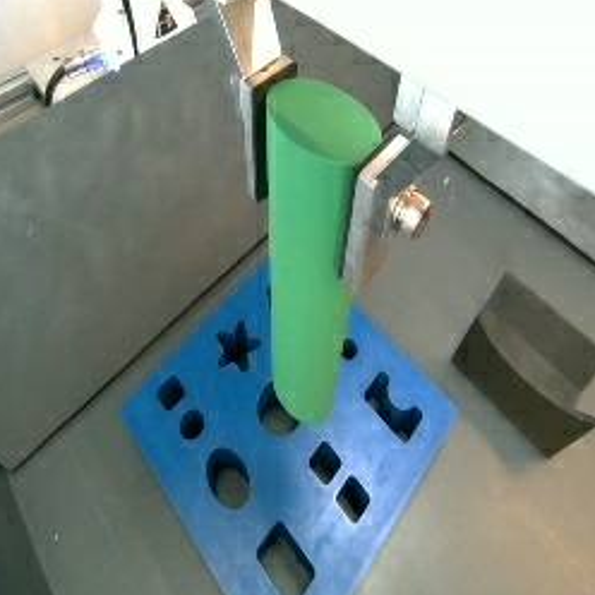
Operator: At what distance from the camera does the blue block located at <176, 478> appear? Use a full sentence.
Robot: The blue block located at <176, 478> sits 12.8 in from the camera.
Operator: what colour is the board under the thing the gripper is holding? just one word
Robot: blue
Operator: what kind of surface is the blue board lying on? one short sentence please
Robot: it's lying on a plain, dark grey surface.
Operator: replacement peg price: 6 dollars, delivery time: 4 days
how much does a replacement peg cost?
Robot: 6 dollars
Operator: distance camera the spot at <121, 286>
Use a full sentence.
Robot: From the lens, the spot at <121, 286> is about 16.0 in away.
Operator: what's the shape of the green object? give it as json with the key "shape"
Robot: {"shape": "cylinder"}
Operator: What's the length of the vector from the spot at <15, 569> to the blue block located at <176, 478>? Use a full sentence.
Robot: The blue block located at <176, 478> lies at a distance from the spot at <15, 569> of about 5.6 in.
